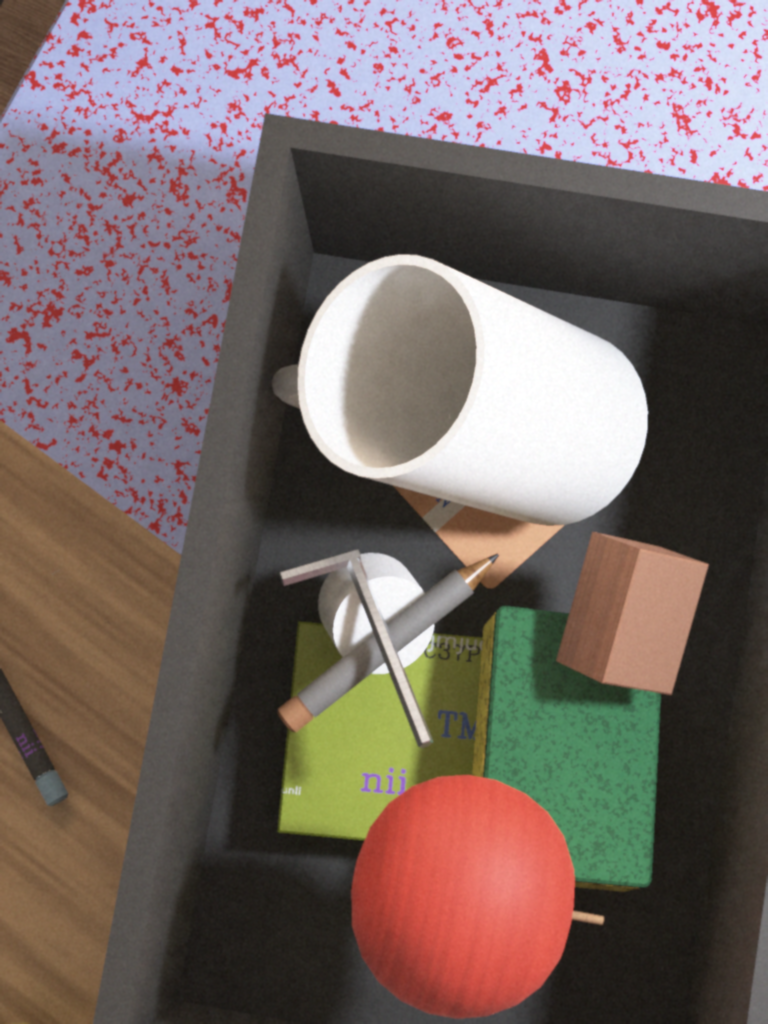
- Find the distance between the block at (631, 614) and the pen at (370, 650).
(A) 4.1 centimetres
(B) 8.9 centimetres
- B
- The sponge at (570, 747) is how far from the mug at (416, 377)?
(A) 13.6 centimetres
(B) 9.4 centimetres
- A
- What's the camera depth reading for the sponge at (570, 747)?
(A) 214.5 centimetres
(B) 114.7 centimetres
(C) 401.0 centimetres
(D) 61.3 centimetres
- D
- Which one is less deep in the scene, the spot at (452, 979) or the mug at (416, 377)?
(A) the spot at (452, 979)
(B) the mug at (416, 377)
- A
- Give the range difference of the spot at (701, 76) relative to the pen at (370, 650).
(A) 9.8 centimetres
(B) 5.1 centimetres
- A
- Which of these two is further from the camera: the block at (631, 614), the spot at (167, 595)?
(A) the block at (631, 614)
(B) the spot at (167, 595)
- B
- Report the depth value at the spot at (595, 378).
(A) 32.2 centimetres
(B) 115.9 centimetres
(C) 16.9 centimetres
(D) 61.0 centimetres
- D
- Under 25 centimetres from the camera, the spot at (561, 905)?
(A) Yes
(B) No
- B
